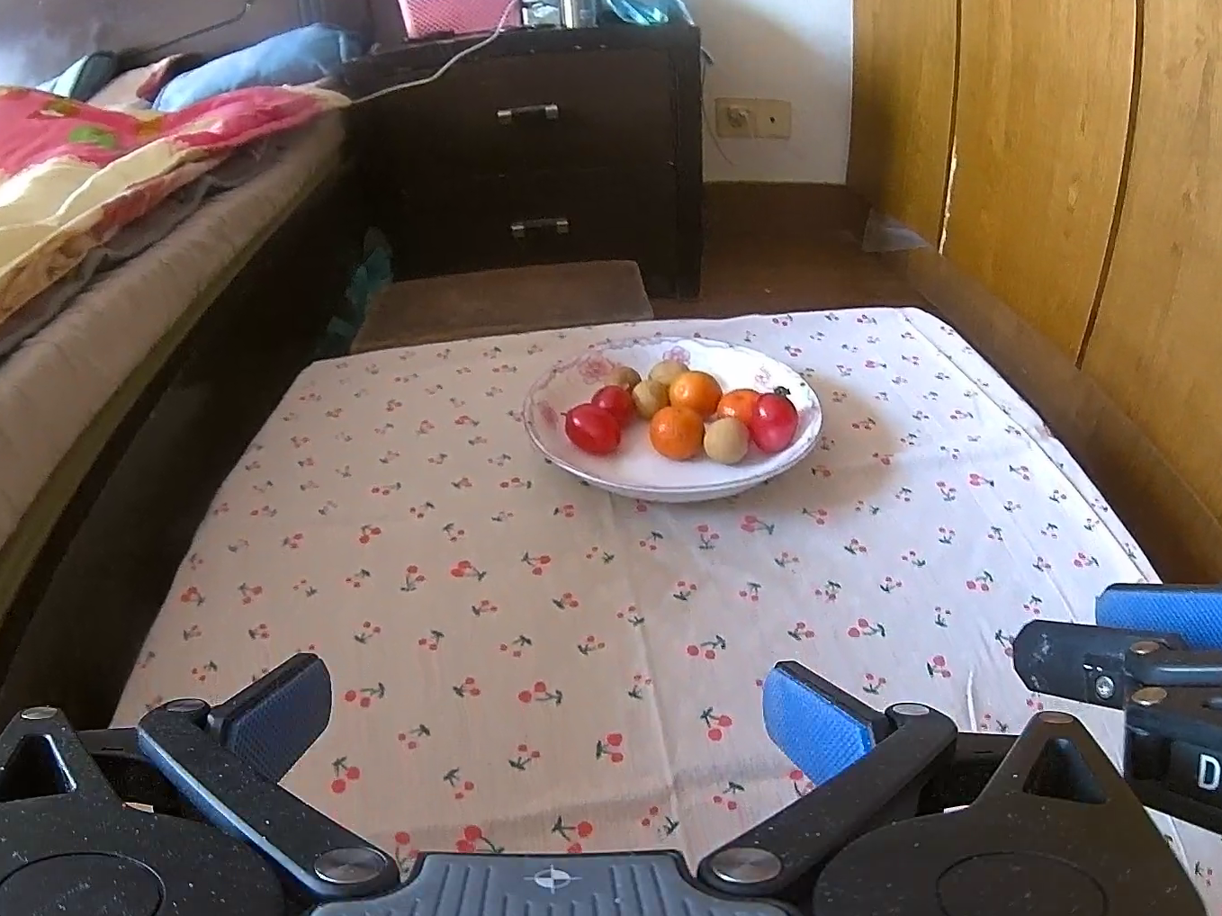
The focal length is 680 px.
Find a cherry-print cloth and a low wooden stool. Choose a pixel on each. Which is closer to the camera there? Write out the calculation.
Cherry-print cloth: pixel (551, 656), depth ≈ 31.0 cm
Low wooden stool: pixel (531, 299), depth ≈ 62.6 cm
Compare the depths: 31.0 < 62.6
Closer to the camera: cherry-print cloth
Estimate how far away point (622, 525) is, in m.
0.374
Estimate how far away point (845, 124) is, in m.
1.253
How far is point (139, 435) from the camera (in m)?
0.386
